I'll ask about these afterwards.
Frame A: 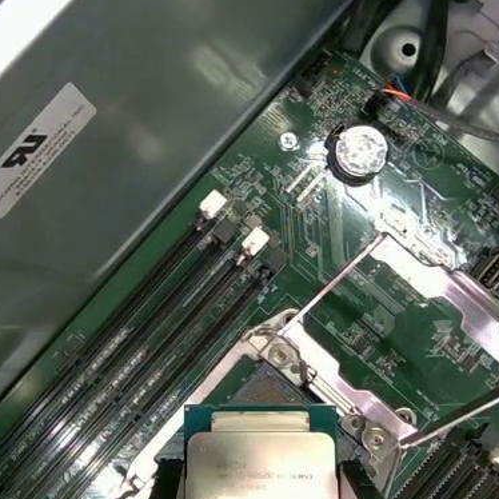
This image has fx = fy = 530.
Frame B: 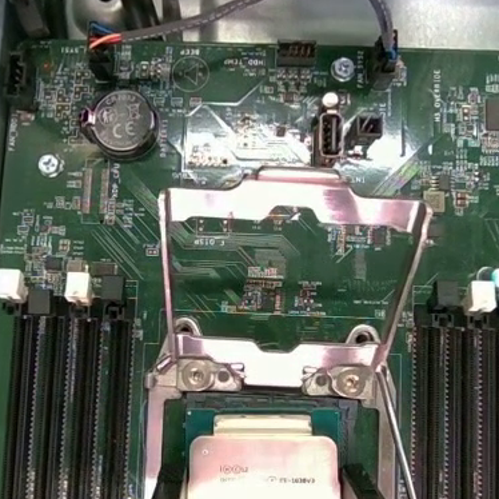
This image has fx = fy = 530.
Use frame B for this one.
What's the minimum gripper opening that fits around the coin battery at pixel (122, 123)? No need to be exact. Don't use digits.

Two centimetres.

